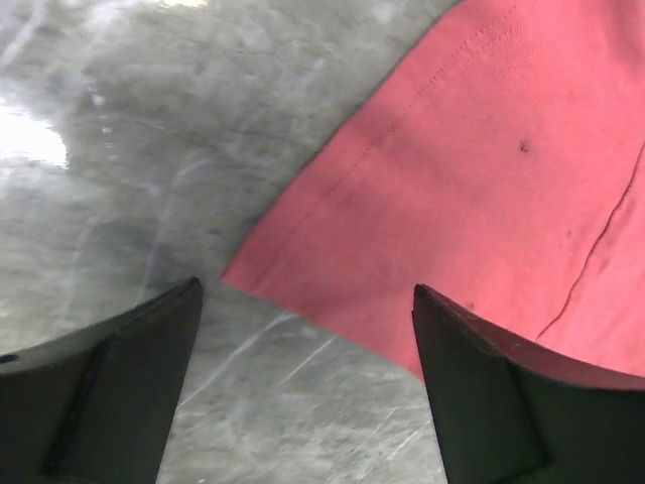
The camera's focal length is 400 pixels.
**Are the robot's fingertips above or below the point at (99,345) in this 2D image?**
The robot's fingertips appear above the point at (99,345) in the 2D image.

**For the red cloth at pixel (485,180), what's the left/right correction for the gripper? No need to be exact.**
8 centimeters to the right to line up with the red cloth at pixel (485,180).

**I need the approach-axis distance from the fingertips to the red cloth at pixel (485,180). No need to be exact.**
It's 5 centimeters.

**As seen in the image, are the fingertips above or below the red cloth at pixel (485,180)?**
The fingertips appear below the red cloth at pixel (485,180) in the image.

